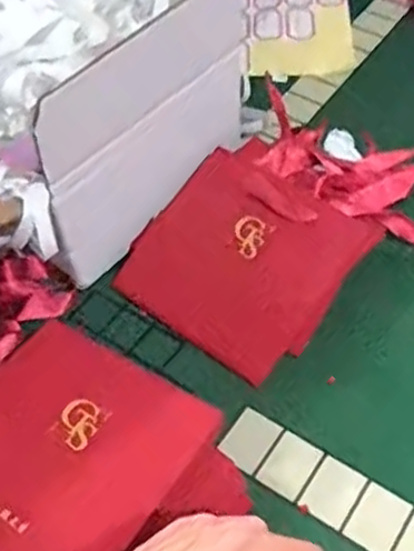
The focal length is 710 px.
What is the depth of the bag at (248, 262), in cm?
53.2
